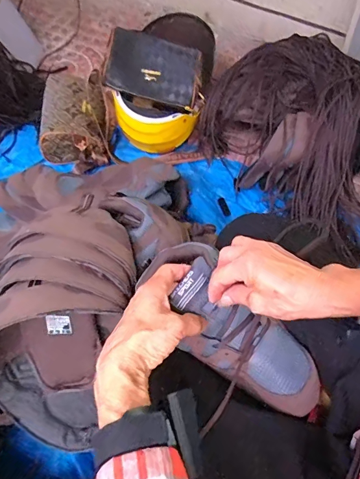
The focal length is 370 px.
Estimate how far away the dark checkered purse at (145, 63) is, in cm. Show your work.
Opposite edges: (108, 53), (198, 79)
Actual span ≈ 22.1 cm
Apparent span = √((198 - 108)² + (79 - 53)²) = 94 px
Depth = focal length · actual span / apparent span = 370 · 22.1 / 94 = 87.0 cm
